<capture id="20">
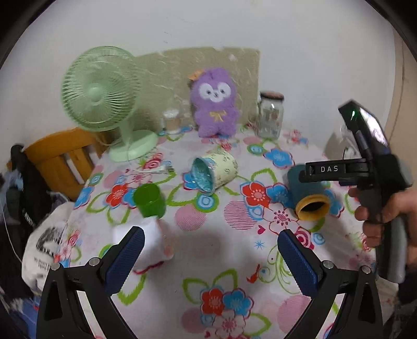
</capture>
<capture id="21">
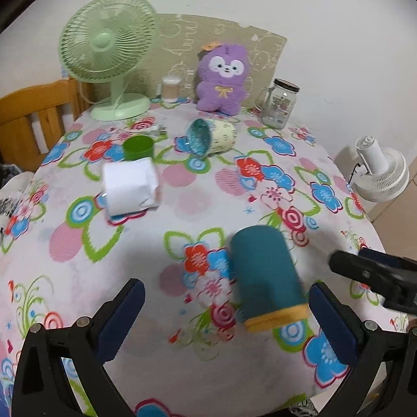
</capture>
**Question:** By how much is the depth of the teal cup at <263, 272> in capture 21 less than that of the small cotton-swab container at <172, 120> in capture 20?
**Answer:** 30.5 cm.

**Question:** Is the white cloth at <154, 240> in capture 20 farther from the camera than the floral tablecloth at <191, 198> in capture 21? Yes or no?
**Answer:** No.

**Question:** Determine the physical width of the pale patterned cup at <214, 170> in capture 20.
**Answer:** About 6.5 cm.

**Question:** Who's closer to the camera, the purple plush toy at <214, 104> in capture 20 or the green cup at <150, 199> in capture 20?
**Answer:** The green cup.

